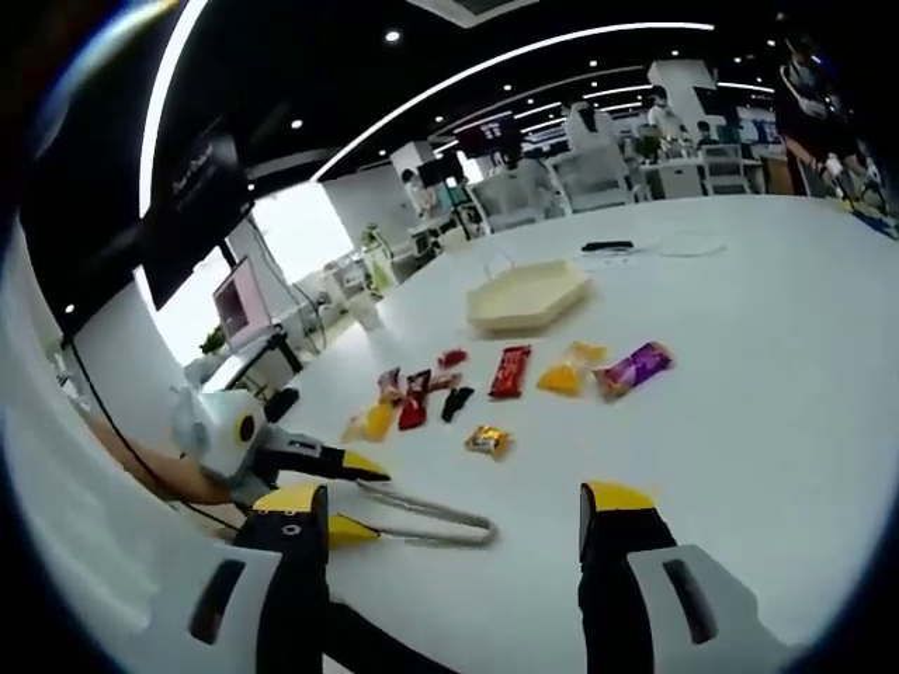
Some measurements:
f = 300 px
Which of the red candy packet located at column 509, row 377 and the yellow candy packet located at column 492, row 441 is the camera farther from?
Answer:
The red candy packet.
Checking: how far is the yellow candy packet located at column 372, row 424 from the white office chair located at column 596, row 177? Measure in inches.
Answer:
73.2 in.
